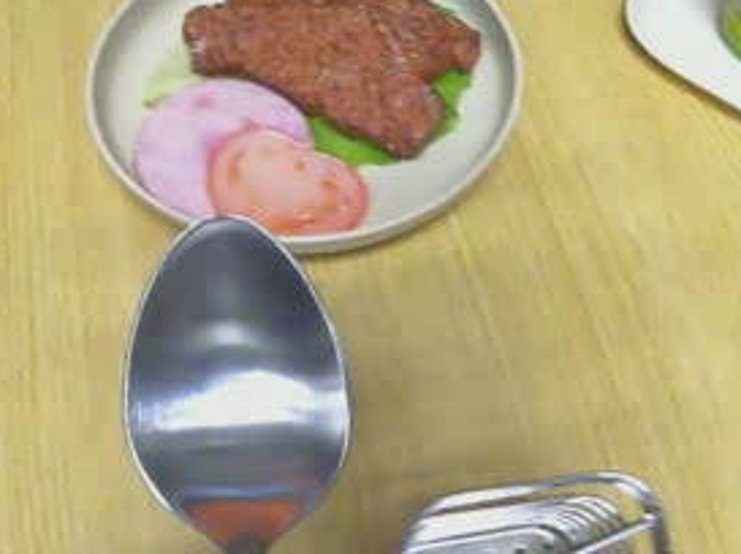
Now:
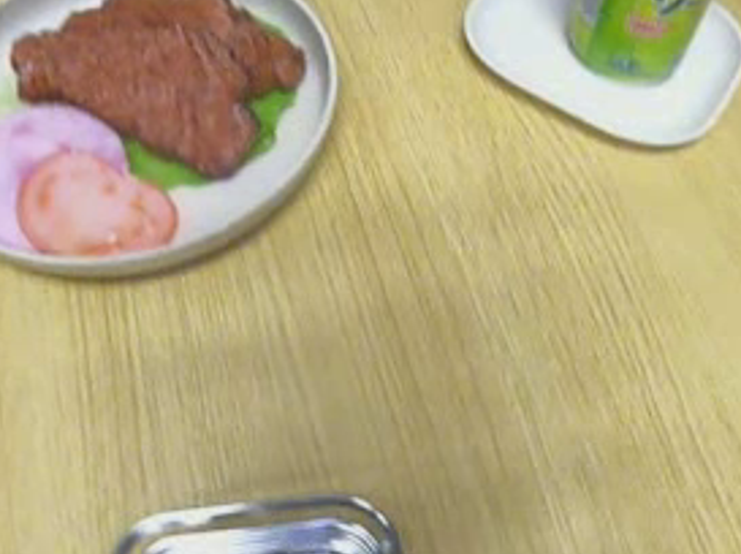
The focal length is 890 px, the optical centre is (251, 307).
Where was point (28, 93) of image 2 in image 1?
[203, 67]
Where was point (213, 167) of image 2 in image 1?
[402, 146]
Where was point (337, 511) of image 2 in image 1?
[556, 488]
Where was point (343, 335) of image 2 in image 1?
[537, 316]
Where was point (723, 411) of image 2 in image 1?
out of view
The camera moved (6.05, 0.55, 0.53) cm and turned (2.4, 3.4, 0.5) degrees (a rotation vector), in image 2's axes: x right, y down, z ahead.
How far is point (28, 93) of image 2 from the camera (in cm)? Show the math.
In image 1: (203, 67)
Lens distortion: too large to triangulate
Estimated depth ≈ 41.3 cm
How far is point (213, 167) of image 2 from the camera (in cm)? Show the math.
In image 1: (402, 146)
Lens distortion: too large to triangulate
Estimated depth ≈ 38.0 cm
